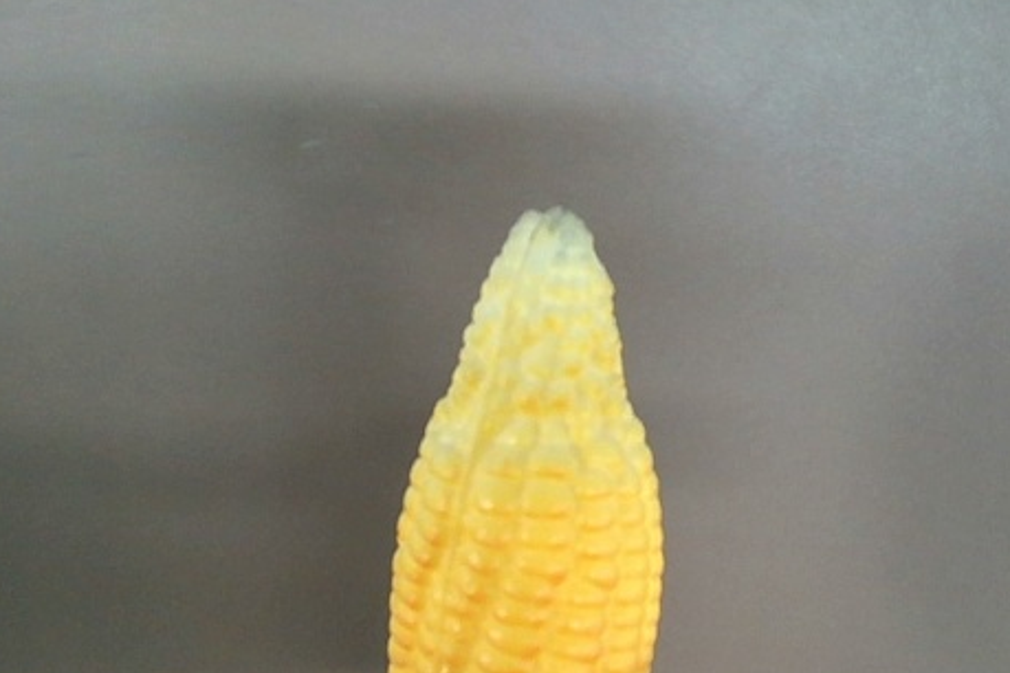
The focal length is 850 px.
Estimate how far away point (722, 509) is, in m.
0.305
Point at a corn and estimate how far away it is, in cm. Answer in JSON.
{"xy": [527, 564], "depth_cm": 11.7}
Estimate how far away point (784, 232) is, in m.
0.270
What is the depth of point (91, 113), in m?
0.270
